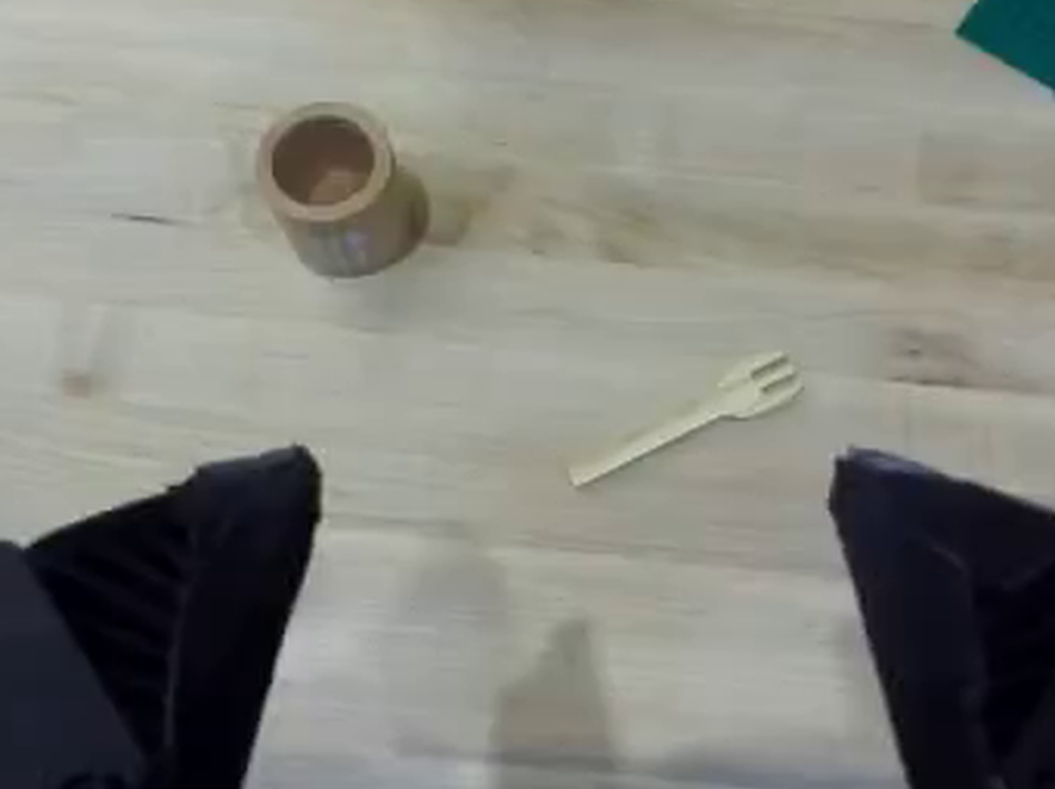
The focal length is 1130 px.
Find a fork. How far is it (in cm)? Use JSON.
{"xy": [759, 385], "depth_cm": 50.1}
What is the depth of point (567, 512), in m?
0.489
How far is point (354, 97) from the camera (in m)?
0.554
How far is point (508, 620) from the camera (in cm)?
47.5
